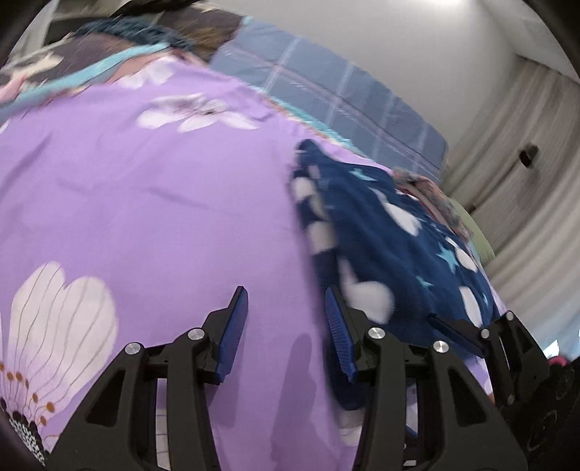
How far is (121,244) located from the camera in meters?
0.11

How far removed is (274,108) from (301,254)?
2.272 feet

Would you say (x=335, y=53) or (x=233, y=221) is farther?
(x=335, y=53)

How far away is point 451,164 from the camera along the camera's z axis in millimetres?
1412

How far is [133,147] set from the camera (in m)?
0.18

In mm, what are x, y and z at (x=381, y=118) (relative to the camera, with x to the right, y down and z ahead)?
(504, -633, 1015)

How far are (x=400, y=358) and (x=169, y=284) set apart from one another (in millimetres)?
117

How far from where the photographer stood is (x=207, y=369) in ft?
0.20

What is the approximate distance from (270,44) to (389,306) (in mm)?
1127

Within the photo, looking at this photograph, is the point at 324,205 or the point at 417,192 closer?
the point at 324,205

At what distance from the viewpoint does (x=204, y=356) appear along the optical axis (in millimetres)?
67

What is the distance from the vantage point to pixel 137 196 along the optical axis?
0.14 metres

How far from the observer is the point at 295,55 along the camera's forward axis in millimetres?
795

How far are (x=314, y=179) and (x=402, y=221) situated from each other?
0.327 feet

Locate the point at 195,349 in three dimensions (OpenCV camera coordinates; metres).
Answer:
(-0.033, 0.040, 0.068)

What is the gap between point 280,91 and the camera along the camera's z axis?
0.79 m

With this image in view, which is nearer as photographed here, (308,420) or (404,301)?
(308,420)
